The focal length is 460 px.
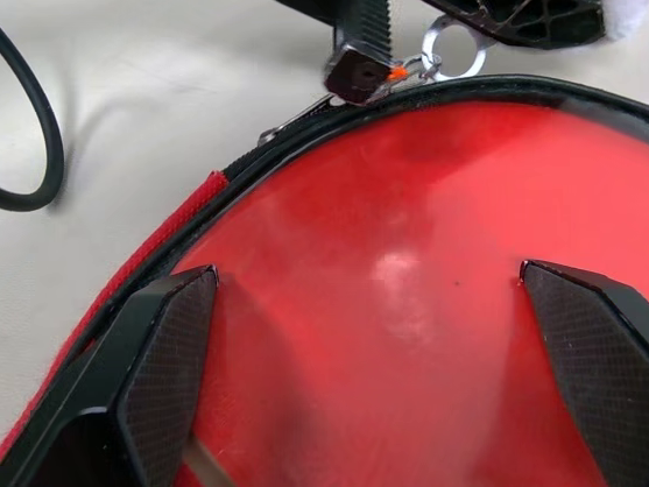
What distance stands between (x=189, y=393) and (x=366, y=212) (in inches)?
2.26

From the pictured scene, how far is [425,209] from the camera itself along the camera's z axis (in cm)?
11.3

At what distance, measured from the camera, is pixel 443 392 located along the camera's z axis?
9.2 cm

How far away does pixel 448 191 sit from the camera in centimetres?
11.6

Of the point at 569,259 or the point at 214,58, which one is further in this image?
the point at 214,58

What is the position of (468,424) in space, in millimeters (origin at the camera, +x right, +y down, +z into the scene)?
(28, 35, 89)

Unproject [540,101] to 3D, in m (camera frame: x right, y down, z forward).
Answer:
(0.059, -0.039, 0.125)

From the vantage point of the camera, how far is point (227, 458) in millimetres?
85

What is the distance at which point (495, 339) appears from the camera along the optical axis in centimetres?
9.8

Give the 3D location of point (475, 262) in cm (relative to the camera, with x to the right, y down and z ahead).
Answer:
(3.5, 0.4, 10.7)

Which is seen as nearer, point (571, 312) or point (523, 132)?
point (571, 312)

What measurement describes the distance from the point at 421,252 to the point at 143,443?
7.0cm

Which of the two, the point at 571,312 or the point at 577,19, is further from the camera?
the point at 577,19

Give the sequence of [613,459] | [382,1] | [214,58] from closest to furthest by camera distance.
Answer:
[613,459] < [382,1] < [214,58]

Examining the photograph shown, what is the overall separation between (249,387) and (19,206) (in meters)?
0.088

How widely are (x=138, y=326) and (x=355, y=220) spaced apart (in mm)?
58

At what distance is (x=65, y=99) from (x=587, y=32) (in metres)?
0.170

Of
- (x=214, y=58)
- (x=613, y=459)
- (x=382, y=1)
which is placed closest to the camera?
(x=613, y=459)

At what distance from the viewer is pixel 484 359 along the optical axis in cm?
9.6

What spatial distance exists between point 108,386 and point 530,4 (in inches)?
5.23

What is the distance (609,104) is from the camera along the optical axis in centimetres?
12.3

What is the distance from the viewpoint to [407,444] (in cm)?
8.7

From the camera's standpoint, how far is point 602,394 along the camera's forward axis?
7.4 cm
